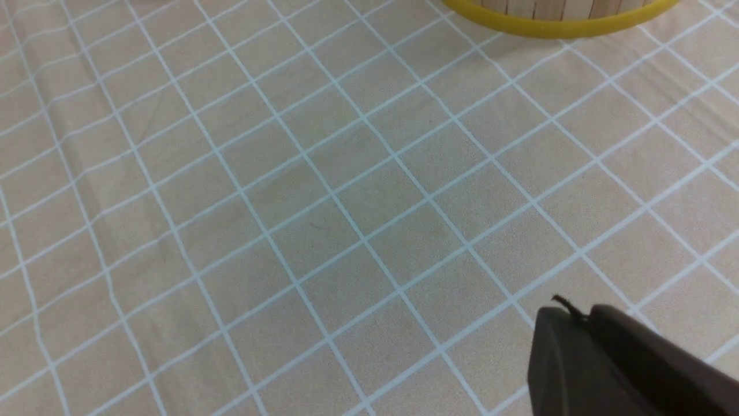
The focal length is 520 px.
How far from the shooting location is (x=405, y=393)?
270mm

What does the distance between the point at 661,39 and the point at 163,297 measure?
1.189ft

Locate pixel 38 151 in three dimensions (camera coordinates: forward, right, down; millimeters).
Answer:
(380, -243, -46)

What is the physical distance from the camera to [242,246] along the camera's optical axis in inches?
12.66

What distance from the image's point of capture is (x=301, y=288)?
0.996ft

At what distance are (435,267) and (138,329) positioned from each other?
17.6 cm

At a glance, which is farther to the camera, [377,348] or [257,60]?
[257,60]

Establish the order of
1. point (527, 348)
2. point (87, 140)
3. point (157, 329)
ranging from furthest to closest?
point (87, 140) → point (157, 329) → point (527, 348)

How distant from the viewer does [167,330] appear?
0.995 feet

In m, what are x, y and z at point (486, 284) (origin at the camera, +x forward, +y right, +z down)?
(0.290, 0.063, 0.039)

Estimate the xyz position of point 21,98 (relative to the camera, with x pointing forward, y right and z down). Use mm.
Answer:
(408, -274, -90)

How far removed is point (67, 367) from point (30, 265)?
0.079m

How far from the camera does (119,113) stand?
0.386 m

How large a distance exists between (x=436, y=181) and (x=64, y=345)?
242 millimetres

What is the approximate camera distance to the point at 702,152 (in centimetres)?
30.9

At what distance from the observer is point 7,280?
1.097 feet

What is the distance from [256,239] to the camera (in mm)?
323

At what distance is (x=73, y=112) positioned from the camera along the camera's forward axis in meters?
0.393

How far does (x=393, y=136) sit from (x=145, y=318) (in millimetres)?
189

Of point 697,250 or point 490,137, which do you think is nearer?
point 697,250

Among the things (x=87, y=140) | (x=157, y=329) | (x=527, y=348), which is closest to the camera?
(x=527, y=348)

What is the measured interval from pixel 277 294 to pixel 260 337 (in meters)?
0.026

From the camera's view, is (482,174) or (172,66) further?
(172,66)
